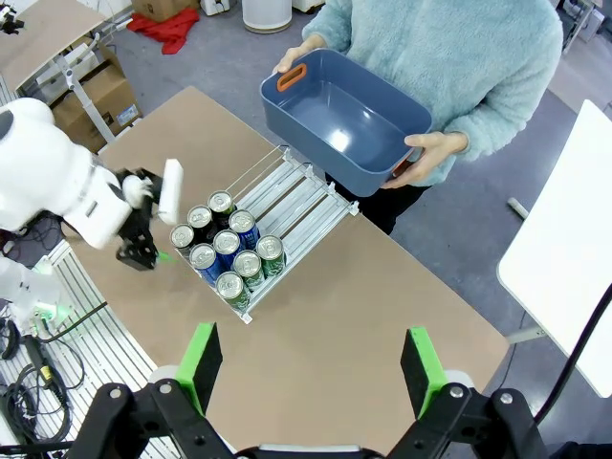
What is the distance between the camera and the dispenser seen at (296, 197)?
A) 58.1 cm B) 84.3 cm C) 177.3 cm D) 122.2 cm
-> B) 84.3 cm
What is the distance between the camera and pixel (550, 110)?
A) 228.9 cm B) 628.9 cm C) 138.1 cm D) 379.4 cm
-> A) 228.9 cm
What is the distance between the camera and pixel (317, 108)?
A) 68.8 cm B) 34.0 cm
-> A) 68.8 cm
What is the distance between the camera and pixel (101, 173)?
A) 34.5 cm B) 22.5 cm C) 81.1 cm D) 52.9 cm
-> A) 34.5 cm
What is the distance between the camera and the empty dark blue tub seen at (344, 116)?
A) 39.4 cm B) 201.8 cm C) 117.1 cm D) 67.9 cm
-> D) 67.9 cm
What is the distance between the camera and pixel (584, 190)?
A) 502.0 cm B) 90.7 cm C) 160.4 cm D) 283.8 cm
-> B) 90.7 cm
